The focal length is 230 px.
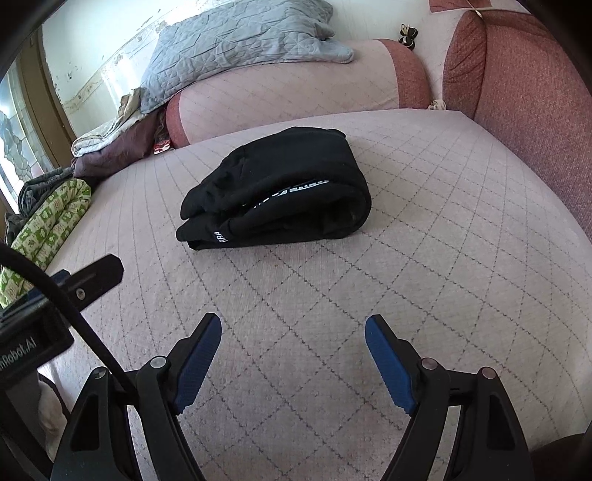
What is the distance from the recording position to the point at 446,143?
0.941ft

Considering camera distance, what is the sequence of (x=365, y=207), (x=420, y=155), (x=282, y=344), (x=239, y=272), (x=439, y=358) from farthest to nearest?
(x=420, y=155) → (x=239, y=272) → (x=365, y=207) → (x=282, y=344) → (x=439, y=358)

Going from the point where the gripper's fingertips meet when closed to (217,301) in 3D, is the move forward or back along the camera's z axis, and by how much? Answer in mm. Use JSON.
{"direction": "forward", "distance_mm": 56}

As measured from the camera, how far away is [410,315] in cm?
13.8

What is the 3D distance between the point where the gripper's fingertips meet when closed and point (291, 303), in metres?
0.040

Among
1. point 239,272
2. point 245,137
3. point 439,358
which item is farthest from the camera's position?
point 245,137

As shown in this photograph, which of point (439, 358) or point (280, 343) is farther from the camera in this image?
point (280, 343)

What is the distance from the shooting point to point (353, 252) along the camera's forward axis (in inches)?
7.41

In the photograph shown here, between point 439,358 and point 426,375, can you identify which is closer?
point 426,375

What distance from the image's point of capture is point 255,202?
188mm

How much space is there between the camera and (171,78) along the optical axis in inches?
18.79

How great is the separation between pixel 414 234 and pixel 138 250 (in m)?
0.338

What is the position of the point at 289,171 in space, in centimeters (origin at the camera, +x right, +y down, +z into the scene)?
(-0.3, -7.1, 18.5)

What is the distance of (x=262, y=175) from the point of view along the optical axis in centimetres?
20.5

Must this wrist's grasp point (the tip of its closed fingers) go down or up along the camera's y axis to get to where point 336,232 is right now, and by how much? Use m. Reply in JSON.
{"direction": "up", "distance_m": 0.056}

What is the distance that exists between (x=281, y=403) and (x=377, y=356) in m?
0.069

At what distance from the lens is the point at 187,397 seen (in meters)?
0.065

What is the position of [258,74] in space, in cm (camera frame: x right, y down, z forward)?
(-9.4, -49.2, 47.3)

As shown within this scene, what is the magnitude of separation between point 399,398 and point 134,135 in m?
0.872

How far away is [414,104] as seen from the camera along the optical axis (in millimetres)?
449

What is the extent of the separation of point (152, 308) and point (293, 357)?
0.498 feet

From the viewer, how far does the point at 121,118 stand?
51.0 cm

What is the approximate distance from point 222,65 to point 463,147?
63.4cm

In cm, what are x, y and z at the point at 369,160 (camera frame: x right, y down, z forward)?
(10.5, -13.1, 28.5)

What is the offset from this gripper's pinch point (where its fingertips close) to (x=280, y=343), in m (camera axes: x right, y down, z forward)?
(-0.010, 0.024, 0.019)

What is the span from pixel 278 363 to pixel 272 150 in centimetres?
21.9

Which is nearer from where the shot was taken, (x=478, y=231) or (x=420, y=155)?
(x=478, y=231)
